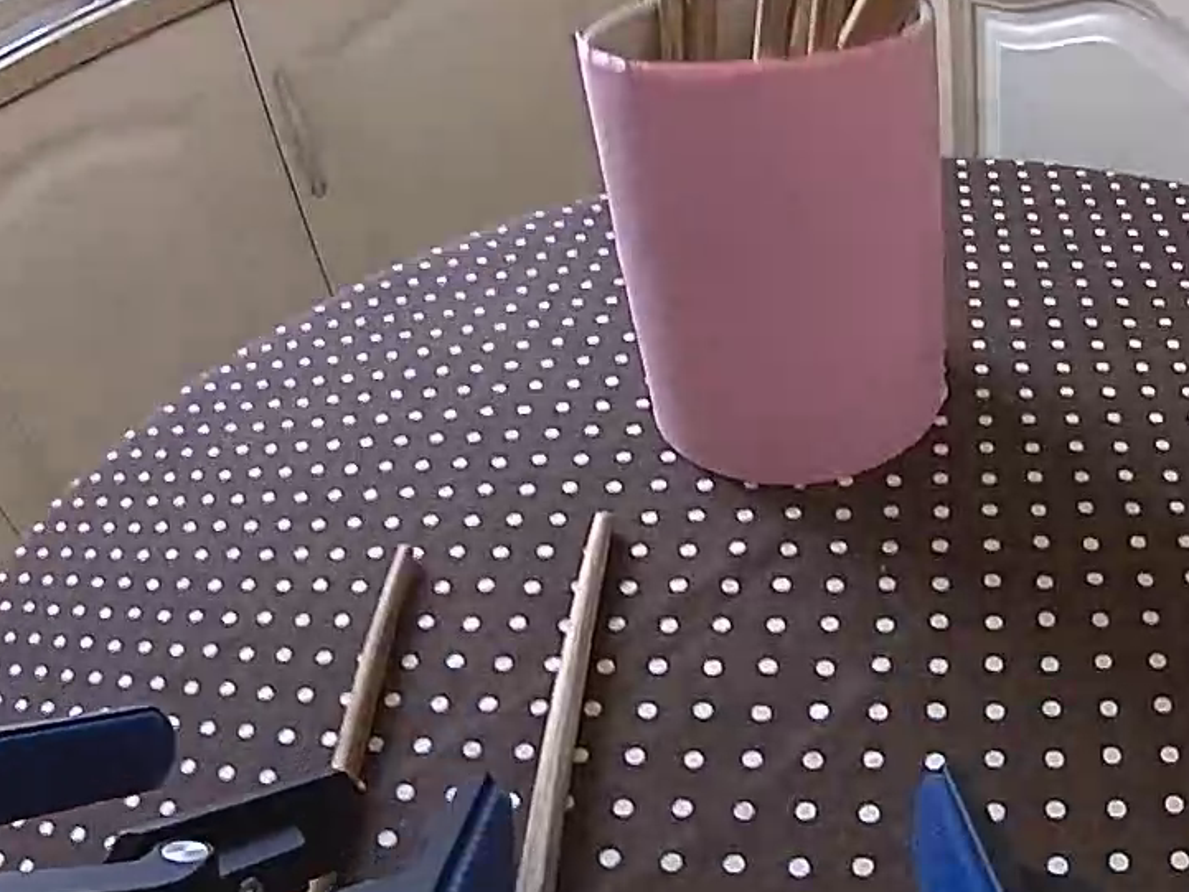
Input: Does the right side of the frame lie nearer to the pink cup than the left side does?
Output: yes
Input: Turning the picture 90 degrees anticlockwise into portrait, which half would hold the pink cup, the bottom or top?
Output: top
